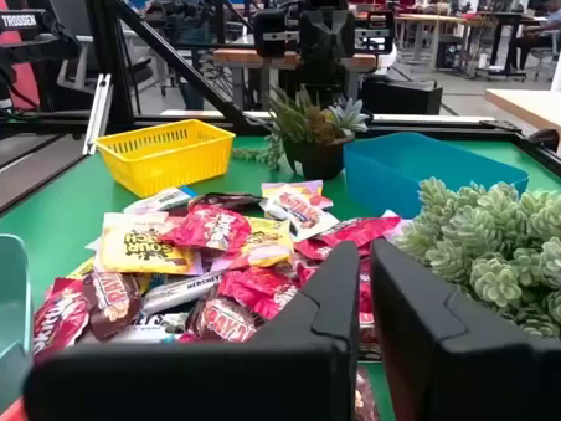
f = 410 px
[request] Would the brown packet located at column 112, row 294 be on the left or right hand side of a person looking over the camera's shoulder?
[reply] Left
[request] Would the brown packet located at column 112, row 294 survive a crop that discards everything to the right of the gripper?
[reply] Yes
